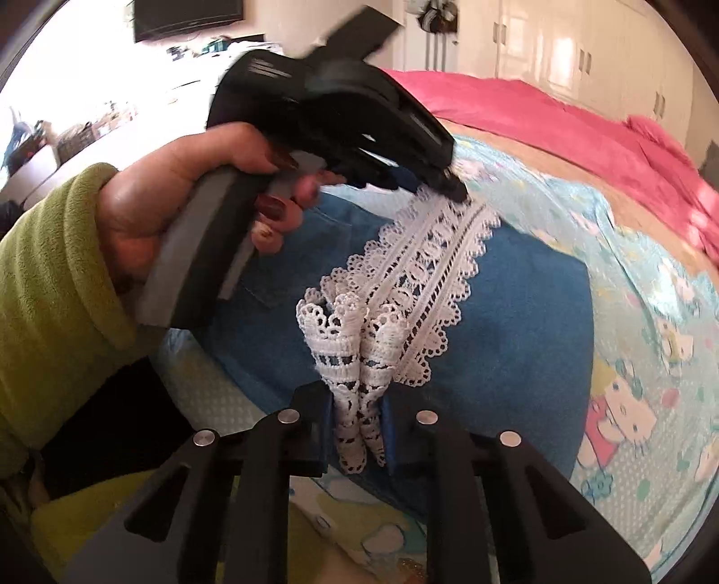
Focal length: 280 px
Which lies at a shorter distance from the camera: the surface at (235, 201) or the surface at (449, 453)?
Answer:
the surface at (449, 453)
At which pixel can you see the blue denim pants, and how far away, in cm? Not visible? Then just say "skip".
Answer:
(517, 315), 16 cm
